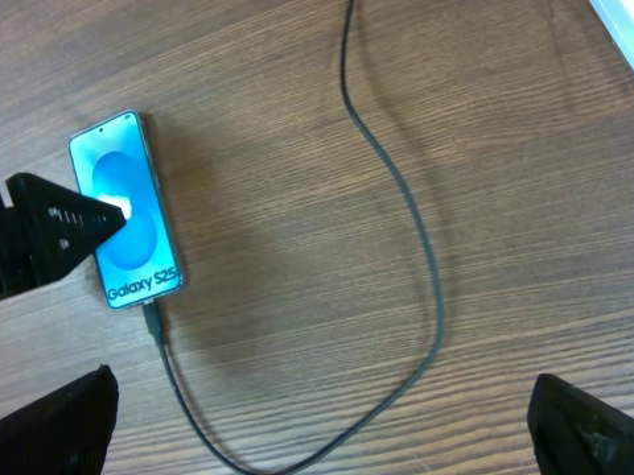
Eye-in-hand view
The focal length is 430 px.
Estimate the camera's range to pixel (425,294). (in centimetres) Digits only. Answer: 28.5
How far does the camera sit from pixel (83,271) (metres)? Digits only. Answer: 0.350
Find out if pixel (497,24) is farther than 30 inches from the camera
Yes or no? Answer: No
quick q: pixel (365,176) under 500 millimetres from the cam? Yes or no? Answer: Yes
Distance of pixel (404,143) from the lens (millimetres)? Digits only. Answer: 293
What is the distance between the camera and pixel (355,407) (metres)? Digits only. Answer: 0.293
